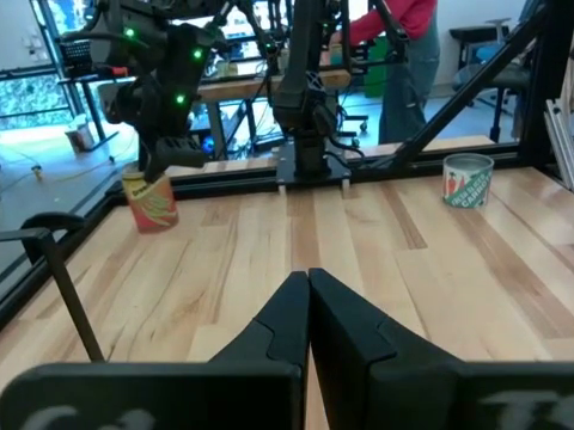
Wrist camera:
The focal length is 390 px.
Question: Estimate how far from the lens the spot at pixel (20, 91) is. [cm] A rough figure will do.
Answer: ~373cm

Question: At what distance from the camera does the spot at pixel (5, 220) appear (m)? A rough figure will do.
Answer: ~2.60m

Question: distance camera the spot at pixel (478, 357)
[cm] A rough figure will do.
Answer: ~33cm

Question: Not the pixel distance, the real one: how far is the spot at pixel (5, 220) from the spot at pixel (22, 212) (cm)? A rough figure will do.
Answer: ~13cm

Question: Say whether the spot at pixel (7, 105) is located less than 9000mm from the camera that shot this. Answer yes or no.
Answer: yes

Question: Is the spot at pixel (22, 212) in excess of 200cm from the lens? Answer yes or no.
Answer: yes

